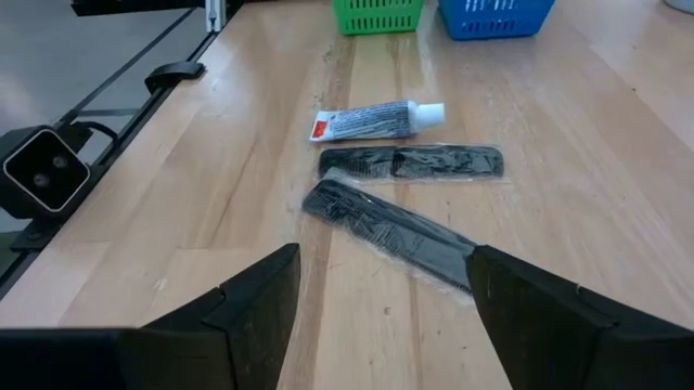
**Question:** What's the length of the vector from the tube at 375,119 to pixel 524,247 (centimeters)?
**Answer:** 12.8

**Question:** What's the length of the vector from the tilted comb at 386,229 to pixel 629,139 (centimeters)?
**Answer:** 18.5

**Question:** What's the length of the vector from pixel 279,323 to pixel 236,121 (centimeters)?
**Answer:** 25.0

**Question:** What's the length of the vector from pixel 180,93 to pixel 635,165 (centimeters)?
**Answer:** 38.0

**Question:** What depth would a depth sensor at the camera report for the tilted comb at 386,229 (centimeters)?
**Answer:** 20.6

